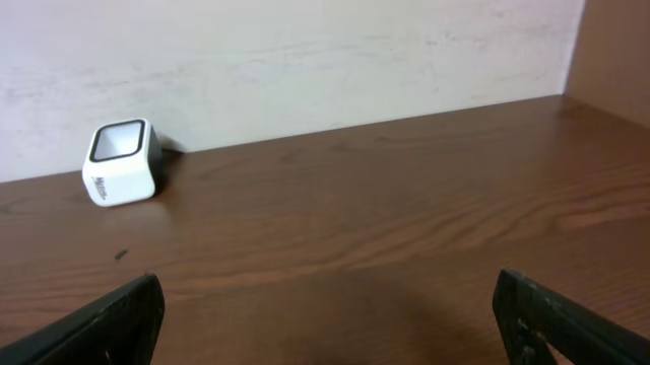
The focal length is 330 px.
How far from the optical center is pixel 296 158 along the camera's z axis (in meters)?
0.529

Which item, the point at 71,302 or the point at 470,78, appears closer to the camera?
the point at 71,302

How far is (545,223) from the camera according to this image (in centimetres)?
34.0

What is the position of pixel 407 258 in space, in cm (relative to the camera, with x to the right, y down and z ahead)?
(8.4, 7.5, 32.2)

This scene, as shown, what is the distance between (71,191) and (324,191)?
417mm

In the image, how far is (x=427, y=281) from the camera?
295 millimetres

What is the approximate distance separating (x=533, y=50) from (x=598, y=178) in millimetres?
298

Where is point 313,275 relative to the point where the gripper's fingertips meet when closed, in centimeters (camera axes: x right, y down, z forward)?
(-0.8, 5.6, 22.2)

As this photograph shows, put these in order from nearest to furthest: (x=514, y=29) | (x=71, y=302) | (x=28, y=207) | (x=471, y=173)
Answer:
(x=71, y=302) → (x=471, y=173) → (x=28, y=207) → (x=514, y=29)

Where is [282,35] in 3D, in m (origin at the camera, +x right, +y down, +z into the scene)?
(-0.062, -0.230, 0.520)

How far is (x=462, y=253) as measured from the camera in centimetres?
31.8

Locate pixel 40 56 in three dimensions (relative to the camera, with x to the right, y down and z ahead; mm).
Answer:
(-428, -190, 495)

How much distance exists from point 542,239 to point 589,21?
1.525ft

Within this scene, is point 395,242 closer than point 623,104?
Yes

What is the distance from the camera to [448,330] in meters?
0.254

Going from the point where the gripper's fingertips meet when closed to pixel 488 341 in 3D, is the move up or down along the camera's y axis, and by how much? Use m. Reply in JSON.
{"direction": "down", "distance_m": 0.084}

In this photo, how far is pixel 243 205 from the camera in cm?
43.5

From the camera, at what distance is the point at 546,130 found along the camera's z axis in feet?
1.692

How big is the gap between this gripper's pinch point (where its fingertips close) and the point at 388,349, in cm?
18.4

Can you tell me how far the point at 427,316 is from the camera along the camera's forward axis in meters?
0.266

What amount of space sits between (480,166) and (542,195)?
8.7 centimetres

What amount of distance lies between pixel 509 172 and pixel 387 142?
186 millimetres

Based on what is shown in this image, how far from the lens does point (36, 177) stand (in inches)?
22.98

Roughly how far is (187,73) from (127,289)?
0.521 m

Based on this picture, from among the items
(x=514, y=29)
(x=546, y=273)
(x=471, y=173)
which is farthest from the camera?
(x=514, y=29)

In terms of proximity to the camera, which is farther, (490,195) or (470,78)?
(470,78)

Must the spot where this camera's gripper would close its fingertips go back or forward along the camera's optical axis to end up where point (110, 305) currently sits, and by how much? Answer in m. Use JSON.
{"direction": "back", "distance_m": 0.020}
